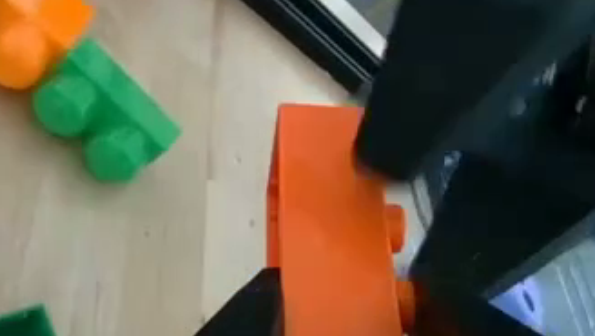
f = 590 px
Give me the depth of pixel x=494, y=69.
~0.091 m
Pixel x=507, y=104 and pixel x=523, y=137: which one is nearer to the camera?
pixel x=507, y=104
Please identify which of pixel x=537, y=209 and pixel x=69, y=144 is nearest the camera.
pixel x=537, y=209
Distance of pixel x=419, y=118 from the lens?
~0.094 m
